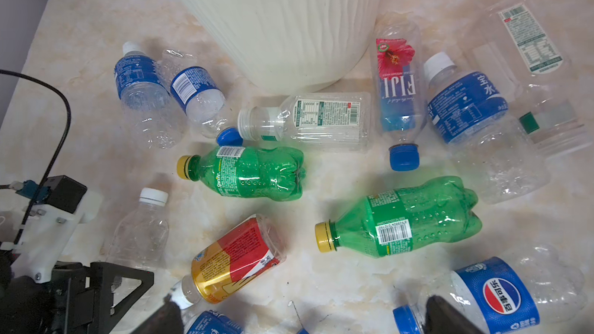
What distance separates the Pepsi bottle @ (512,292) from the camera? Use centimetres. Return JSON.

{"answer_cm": 21.6}

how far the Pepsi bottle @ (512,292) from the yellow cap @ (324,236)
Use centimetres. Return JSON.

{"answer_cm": 16.9}

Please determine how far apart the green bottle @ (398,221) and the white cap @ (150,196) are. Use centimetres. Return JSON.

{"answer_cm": 32.7}

